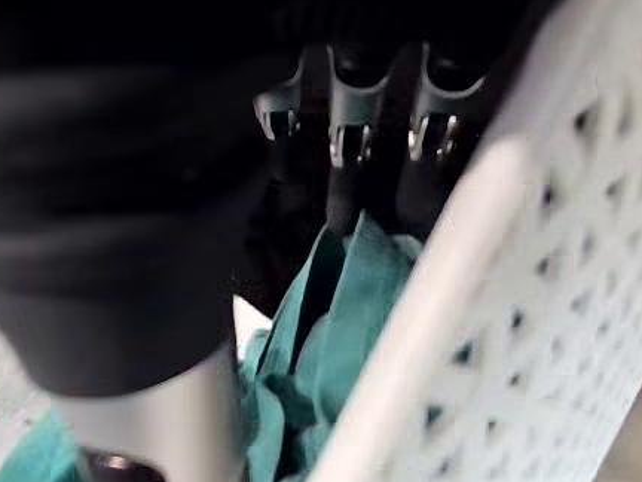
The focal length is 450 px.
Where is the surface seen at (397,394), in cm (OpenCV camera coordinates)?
(1.1, 2.1, 6.2)

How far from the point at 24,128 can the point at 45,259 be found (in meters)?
0.015

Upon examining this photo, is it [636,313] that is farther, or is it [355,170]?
[355,170]

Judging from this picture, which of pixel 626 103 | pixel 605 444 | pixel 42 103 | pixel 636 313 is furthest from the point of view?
pixel 605 444

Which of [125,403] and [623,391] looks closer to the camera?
[125,403]

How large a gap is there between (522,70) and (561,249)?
0.029 meters

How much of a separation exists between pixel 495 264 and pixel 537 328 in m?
0.023

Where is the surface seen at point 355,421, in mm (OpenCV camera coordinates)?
(5, 25, 64)

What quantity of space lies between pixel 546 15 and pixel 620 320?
7.0 centimetres

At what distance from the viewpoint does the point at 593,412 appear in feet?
0.353

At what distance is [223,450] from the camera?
0.233 ft

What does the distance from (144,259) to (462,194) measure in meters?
0.042

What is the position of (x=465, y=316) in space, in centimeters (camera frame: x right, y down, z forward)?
(2.0, 1.0, 6.1)

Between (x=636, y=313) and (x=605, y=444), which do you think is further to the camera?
(x=605, y=444)

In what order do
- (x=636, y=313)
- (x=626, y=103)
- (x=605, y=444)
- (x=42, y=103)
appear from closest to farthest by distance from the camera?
1. (x=42, y=103)
2. (x=626, y=103)
3. (x=636, y=313)
4. (x=605, y=444)

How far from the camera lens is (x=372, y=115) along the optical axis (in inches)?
4.70

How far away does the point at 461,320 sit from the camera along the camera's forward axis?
61mm

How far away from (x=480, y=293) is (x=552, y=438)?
0.198 ft

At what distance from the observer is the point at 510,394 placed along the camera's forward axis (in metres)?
0.079

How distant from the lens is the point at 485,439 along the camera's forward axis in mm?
82

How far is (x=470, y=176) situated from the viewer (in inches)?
2.41

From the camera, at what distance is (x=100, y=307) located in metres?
0.056

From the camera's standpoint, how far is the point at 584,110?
0.060m
